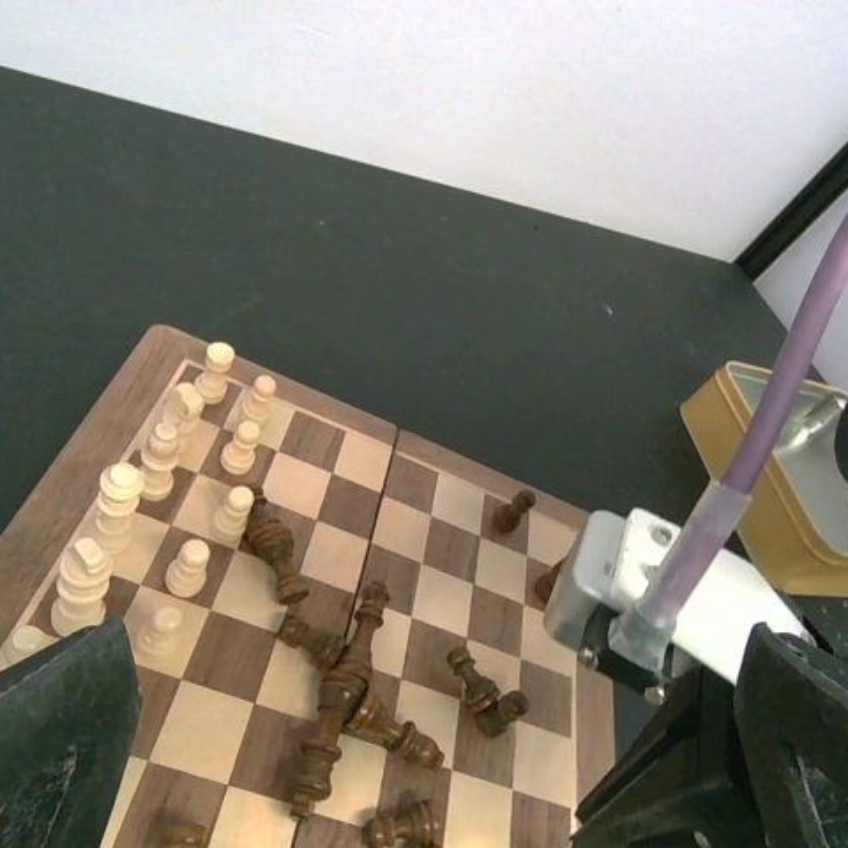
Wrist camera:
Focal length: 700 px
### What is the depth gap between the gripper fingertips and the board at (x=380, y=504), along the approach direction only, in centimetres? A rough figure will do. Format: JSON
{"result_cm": 23}

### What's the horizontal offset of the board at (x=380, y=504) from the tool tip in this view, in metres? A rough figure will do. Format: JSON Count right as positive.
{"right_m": -0.03}

